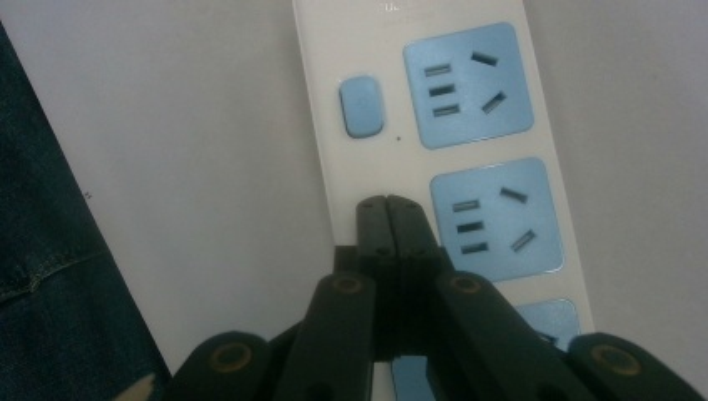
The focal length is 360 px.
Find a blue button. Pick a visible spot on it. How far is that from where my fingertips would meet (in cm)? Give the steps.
Where the fingertips would meet: pixel (382, 221), depth ≈ 11.2 cm
Blue button: pixel (361, 106), depth ≈ 10.9 cm
Forward = object depth − fingertip depth = 10.9 − 11.2 = -0.3 cm
Right of the fingertips ≈ -0.6 cm
Down from the fingertips ≈ -3.5 cm
Distance = √(forward² + right² + down²) = √((-0.3)² + (-0.6)² + (-3.5)²) = 3.6 cm
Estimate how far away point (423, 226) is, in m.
0.081
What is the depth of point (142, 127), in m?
0.146
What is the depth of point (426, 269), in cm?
7.4
